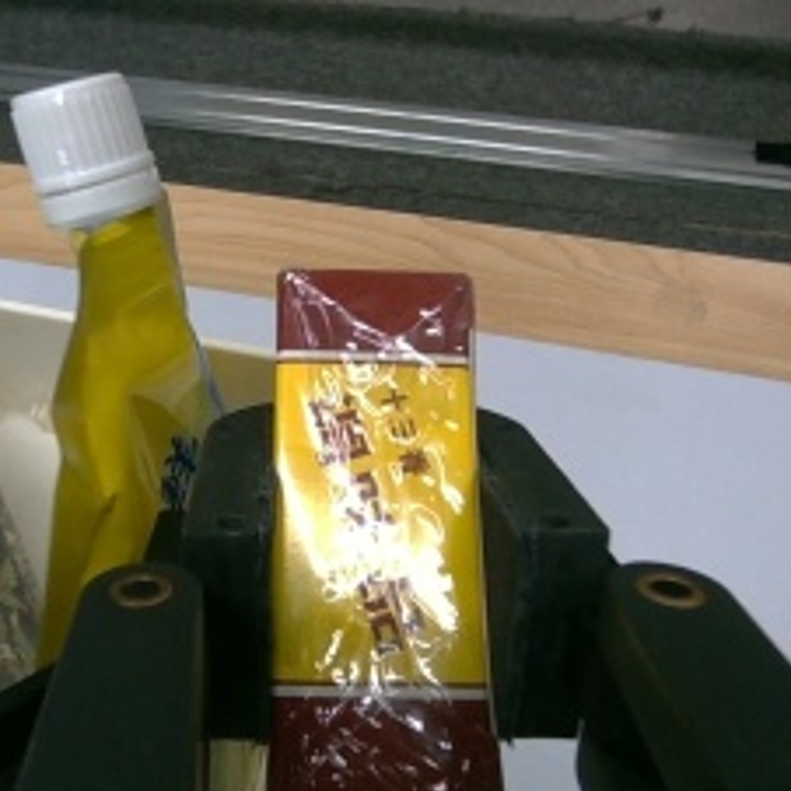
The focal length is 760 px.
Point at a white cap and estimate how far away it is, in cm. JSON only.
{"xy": [78, 131], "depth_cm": 11.7}
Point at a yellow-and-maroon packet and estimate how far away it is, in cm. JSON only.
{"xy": [383, 733], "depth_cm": 8.3}
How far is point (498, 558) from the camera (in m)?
0.08
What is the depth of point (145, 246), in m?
0.12
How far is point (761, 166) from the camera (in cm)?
107.1
